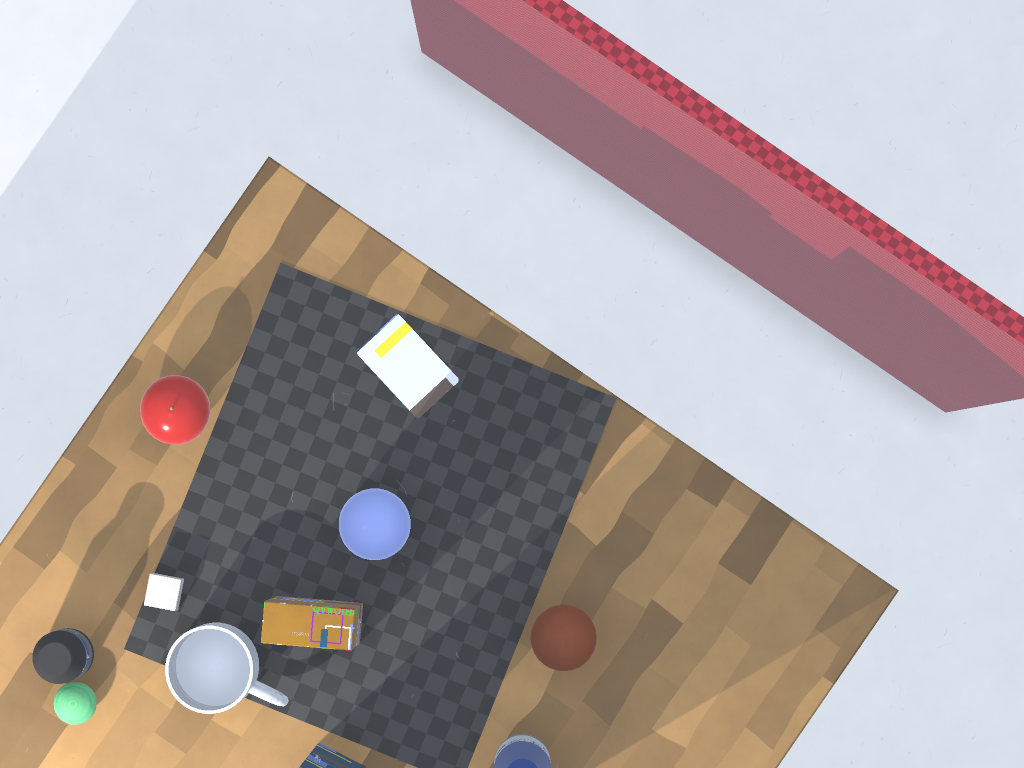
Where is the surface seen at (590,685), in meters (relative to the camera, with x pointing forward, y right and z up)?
(3.468, 0.073, -0.282)

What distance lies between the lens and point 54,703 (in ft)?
11.286

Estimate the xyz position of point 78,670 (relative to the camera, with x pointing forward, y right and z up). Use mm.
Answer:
(3393, -396, -262)

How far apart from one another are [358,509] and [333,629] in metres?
0.158

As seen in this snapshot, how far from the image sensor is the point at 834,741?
14.063 feet

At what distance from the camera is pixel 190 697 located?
345.8 cm

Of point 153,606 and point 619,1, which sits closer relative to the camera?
point 153,606

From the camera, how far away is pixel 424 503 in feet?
11.389

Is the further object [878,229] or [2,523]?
[2,523]

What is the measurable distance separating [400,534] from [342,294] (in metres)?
0.237

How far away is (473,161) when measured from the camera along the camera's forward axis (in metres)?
4.306

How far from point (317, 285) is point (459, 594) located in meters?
0.318

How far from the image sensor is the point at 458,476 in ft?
11.391

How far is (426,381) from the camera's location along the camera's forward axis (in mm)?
3474

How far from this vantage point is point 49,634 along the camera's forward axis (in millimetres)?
3395

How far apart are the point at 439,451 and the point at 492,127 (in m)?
0.911

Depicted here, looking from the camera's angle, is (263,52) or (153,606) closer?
(153,606)
